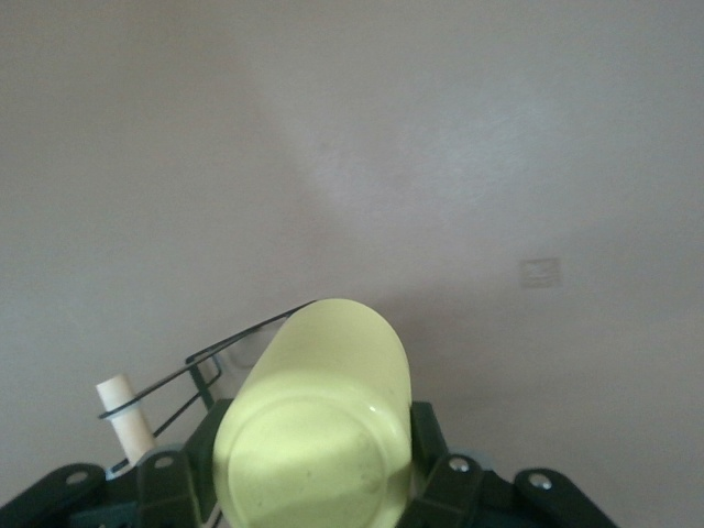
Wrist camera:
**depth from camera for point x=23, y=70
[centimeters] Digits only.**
39.2

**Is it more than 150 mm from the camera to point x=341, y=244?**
yes

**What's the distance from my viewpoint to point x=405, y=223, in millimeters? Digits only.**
347

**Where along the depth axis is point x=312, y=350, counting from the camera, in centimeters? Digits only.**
13.2

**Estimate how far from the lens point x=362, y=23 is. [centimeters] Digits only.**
34.1

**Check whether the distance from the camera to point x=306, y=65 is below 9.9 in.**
no

